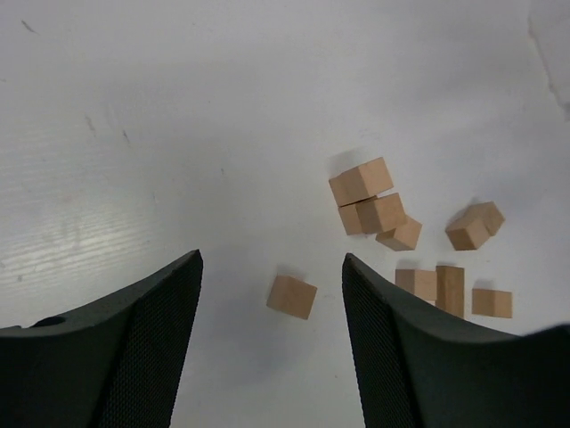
**Question:** Let me check the distance from the spot at pixel (x=250, y=54) to the spot at pixel (x=142, y=228).
A: 19.7 centimetres
B: 9.5 centimetres
C: 40.9 centimetres
**Answer:** A

**Question:** Need depth of the spot at pixel (x=250, y=54) from the camera.
A: 62.8 centimetres
B: 34.2 centimetres
C: 18.6 centimetres
**Answer:** B

**Question:** Which is the more distant of the spot at pixel (x=166, y=135) and the spot at pixel (x=527, y=209)?
A: the spot at pixel (x=166, y=135)
B: the spot at pixel (x=527, y=209)
**Answer:** B

